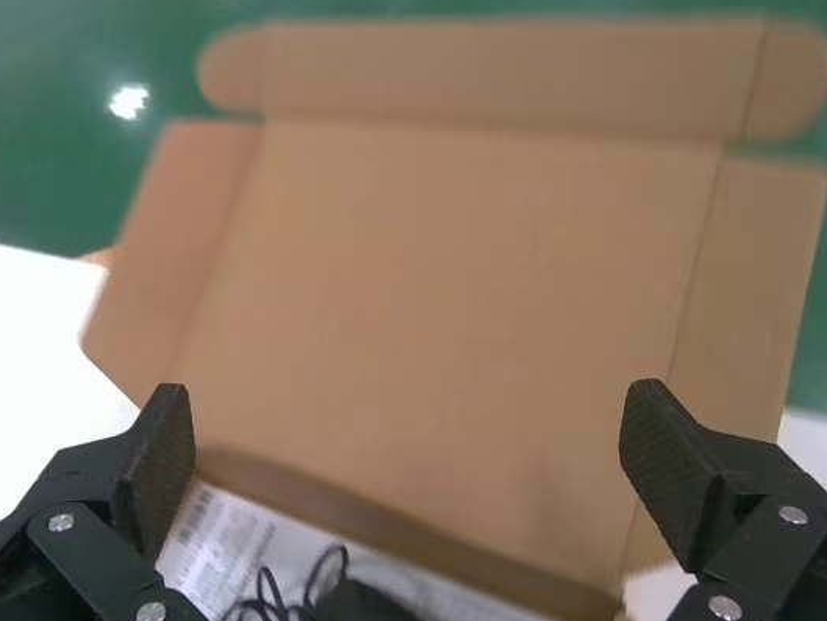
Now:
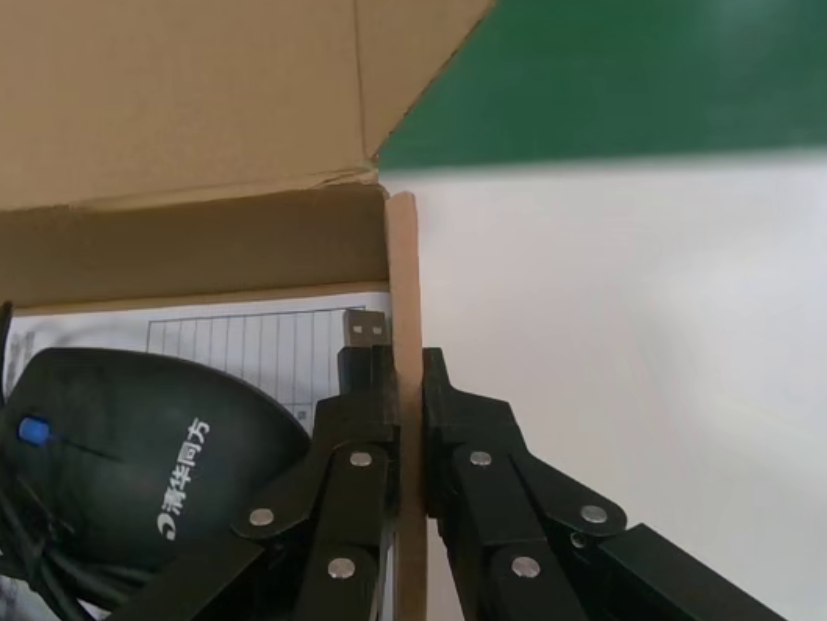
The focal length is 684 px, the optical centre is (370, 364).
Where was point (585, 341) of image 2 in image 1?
hidden
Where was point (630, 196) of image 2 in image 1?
[793, 440]
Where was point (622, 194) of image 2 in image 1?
[786, 437]
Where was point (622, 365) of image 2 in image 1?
hidden
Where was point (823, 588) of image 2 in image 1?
out of view
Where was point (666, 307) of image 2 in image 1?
hidden
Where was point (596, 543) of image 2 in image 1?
on the gripper
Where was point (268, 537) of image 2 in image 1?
on the gripper
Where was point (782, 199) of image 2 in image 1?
out of view
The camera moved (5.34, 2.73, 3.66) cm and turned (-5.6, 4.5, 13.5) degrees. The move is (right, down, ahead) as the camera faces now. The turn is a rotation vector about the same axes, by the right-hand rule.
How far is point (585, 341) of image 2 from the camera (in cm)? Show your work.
Same point in image 1: hidden, so can't triangulate
Estimated depth ~ 24.3 cm
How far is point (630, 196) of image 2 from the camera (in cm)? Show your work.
Same point in image 1: (793, 440)
Lens distortion: small
Without the rotation = (793, 440) rotated by (5.6, -4.5, -13.5) degrees = (721, 281)
Disparity in x = 721 - 630 = 91 px
Pixels from centre = 721 - 370 = 351 px
Depth = (focal length * move right - pixels from centre * move ahead) / disparity = (684 * 5.34 - 351 * 3.66) / 91 = (3652.56 - 1284.66) / 91 = 2367.9 / 91 = 26.0 cm
